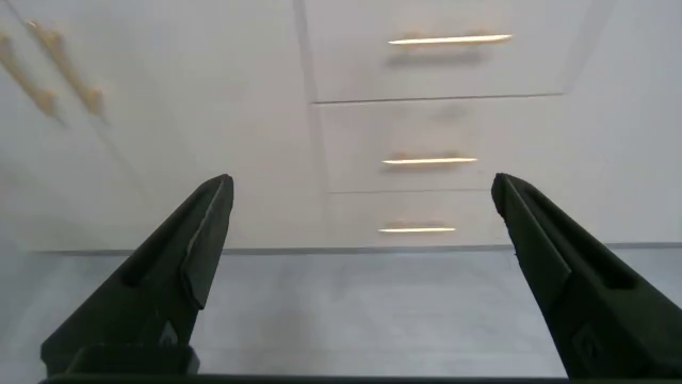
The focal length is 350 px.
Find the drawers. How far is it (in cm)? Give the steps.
Pixel: (448, 74)
Edges: (310, 50), (581, 50)
Size in pixels = 581 - 310 = 271 px
Actual size ≈ 41.2 cm
Distance from the camera = focal length × actual size / size in pixels = 350 × 41.2 / 271 = 53.2 cm
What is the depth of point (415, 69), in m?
0.55
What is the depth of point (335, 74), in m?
0.55
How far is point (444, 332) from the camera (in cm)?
86.0
